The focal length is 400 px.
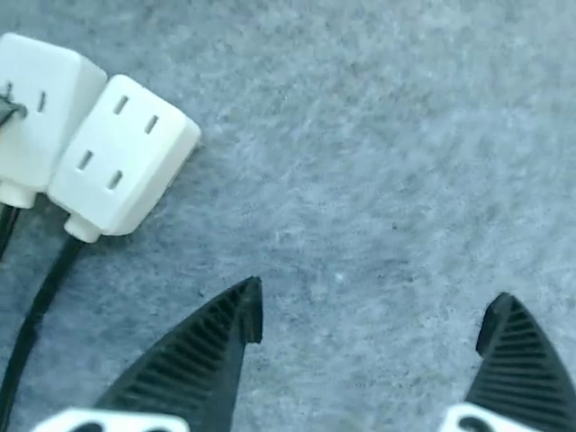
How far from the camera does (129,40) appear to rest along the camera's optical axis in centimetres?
15.4

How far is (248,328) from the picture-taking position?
111 millimetres

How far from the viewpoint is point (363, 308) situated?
0.144 m

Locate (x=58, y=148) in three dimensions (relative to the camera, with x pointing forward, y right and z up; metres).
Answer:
(0.133, -0.078, 0.022)

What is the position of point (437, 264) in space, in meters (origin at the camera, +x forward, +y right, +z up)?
(0.143, 0.049, -0.017)

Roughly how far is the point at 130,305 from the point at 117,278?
0.036 feet

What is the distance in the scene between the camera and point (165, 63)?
153 millimetres

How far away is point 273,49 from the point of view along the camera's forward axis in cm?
15.2

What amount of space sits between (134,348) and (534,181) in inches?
6.04

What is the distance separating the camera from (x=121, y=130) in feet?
0.434

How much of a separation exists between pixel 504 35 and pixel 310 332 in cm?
12.8

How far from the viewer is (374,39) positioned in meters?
0.151

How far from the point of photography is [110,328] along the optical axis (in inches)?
5.77

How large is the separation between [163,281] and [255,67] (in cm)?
8.6

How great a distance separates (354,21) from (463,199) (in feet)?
0.252

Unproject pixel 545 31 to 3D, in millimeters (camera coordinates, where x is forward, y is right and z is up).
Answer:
(147, 90, 67)

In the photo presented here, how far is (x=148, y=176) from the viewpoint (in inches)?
5.19

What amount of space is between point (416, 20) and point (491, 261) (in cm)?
9.2
